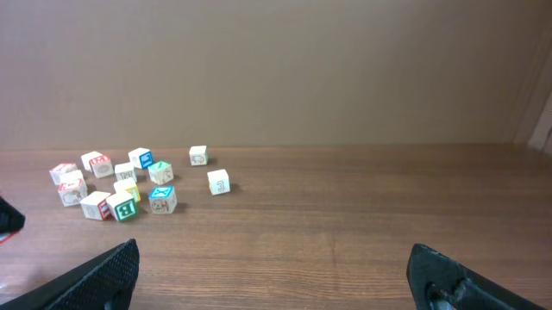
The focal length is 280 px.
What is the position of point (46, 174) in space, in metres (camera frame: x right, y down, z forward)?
(-0.443, 0.039, 0.540)

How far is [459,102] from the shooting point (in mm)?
593

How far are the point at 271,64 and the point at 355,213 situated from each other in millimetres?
336

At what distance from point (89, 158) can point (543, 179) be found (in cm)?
83.0

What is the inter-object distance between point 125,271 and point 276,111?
0.54 m

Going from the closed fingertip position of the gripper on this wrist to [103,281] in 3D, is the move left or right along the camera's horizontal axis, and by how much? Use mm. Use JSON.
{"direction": "left", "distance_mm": 46}

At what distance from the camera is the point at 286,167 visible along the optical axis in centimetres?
54.3

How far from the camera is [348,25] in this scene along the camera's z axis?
1.746 ft

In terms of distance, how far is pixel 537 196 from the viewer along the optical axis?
43.8cm

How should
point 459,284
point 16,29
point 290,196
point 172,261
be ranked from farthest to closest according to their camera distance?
1. point 16,29
2. point 290,196
3. point 172,261
4. point 459,284

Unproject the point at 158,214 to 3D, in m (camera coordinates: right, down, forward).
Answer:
(-0.172, 0.091, 0.417)

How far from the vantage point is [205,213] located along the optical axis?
41.9 cm

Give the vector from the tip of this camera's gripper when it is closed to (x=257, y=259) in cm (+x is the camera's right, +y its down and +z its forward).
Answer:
(-1.9, 9.2, 24.0)

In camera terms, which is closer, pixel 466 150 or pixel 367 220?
pixel 367 220

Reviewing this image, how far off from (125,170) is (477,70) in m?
0.71

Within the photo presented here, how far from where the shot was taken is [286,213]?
0.41 m

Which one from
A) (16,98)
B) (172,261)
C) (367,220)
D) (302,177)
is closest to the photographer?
(172,261)

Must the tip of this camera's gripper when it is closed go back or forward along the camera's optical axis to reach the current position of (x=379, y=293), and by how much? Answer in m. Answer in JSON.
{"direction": "forward", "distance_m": 0.194}

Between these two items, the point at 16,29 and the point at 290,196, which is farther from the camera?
the point at 16,29

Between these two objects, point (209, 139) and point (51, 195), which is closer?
point (51, 195)

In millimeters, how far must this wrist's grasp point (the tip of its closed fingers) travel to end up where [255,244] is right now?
275

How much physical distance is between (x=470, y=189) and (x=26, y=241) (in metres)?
0.66

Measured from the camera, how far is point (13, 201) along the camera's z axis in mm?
458

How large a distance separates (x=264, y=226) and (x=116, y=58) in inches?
18.21

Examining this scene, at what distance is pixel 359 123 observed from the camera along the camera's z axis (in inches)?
24.32

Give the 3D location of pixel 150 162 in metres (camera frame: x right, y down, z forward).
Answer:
(-0.245, 0.016, 0.558)

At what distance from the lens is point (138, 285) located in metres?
0.30
